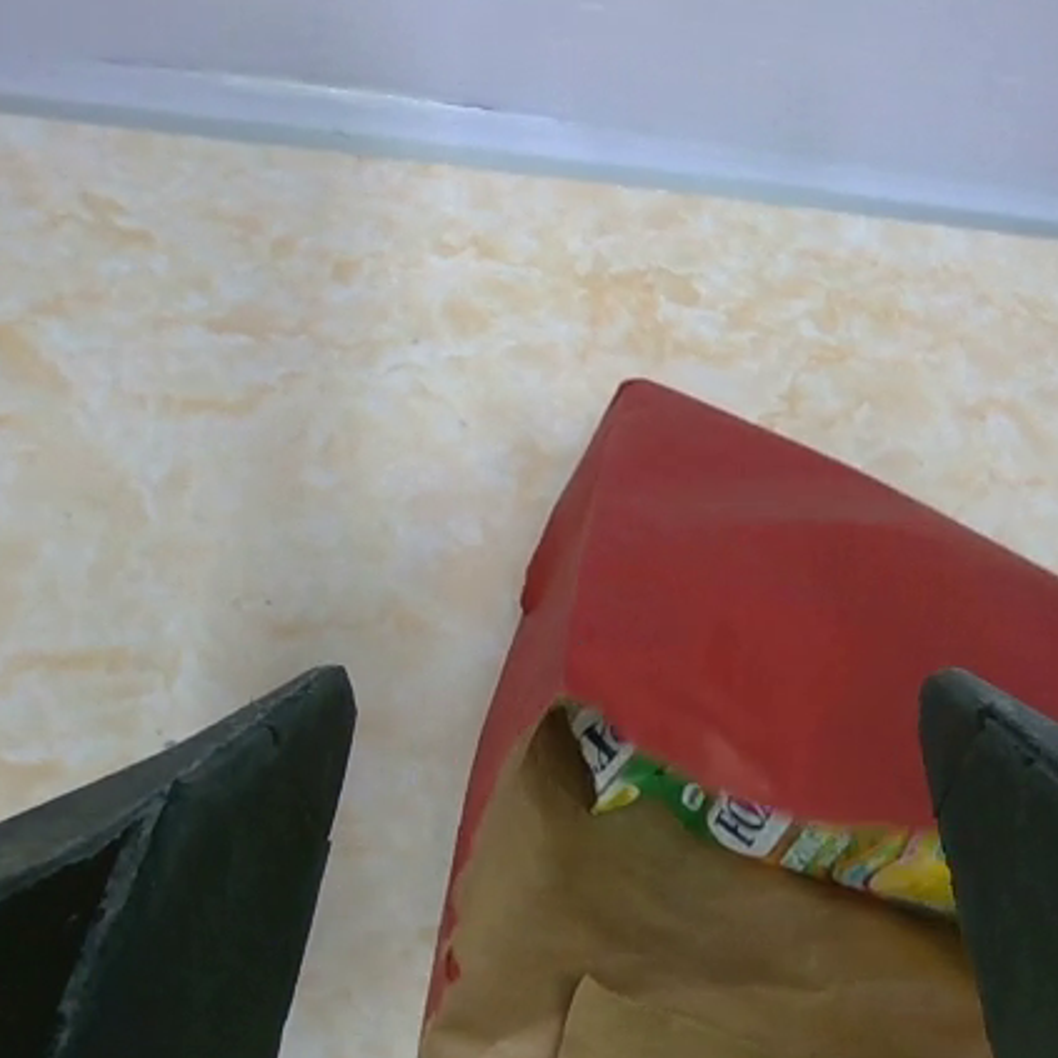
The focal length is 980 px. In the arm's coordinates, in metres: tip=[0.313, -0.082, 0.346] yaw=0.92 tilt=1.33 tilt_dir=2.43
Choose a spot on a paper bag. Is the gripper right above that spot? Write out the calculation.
Paper bag: pixel (749, 601)
Going straight down, the gripper lands at: (494, 891)
Gap right in the image ≈ 0.064 m
Gap up in the image ≈ 0.075 m
Image right, in the arm's axes = (cos(yaw), sin(yaw)) = (cos(0.92), sin(0.92)) = (0.606, 0.796)
Image up, in the arm's axes = (-sin(yaw), cos(yaw)) = (-0.796, 0.606)
Move = gap right × image right + gap up × image up = 0.064 × (0.606, 0.796) + 0.075 × (-0.796, 0.606) = (-0.021, 0.096) m
New position = tip + move = (0.313, -0.082) + (-0.021, 0.096) = (0.292, 0.014) m
Length of the move = √((-0.021)² + 0.096²) = 0.098 m
Lined up (within 0.02 m)? 0.098 ≥ 0.02, so no
